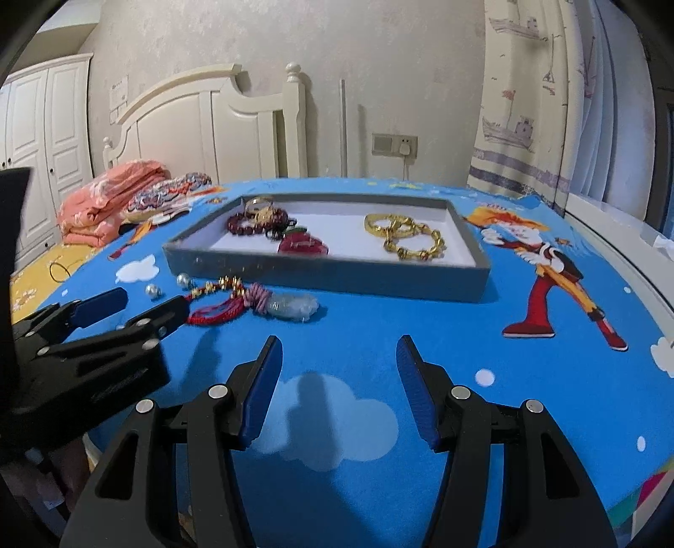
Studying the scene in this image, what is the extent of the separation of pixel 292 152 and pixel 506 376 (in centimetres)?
101.5

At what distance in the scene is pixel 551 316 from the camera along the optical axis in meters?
0.160

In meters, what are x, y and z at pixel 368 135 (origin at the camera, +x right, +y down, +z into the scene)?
(0.113, -0.546, 0.888)

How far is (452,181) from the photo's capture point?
0.900 metres

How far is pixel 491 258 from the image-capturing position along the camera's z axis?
0.241m

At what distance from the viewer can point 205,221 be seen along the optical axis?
27.7cm

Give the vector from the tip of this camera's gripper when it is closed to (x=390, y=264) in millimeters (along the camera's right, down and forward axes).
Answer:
(34, -46, 45)

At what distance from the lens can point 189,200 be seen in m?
0.459

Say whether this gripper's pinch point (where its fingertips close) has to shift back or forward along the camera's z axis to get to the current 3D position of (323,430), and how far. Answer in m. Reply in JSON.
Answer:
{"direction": "back", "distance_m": 0.021}

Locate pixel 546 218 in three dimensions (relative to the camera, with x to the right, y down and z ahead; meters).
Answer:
(0.387, -0.111, 0.360)

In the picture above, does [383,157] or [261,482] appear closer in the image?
[261,482]

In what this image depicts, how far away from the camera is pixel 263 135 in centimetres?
91.6

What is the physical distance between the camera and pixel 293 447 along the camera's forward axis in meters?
0.100

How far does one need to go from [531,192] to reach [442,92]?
1.691 ft

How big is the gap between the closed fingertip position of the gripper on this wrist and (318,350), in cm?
2.7

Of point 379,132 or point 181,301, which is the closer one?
point 181,301

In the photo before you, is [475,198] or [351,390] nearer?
[351,390]

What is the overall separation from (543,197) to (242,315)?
0.620 m

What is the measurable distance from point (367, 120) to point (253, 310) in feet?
3.056

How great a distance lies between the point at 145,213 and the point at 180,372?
2.711 ft

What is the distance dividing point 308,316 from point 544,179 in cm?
59.4

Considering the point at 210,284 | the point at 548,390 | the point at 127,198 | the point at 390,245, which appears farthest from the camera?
the point at 127,198

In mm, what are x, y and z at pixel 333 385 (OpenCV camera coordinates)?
(-3, 57, 131)

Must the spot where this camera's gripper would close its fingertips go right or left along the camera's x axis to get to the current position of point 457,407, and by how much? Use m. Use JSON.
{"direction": "right", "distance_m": 0.035}

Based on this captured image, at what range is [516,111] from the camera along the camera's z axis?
18.15 inches

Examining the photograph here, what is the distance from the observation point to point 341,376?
0.136m

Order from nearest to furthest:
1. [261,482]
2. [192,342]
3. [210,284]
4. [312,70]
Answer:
1. [261,482]
2. [192,342]
3. [210,284]
4. [312,70]
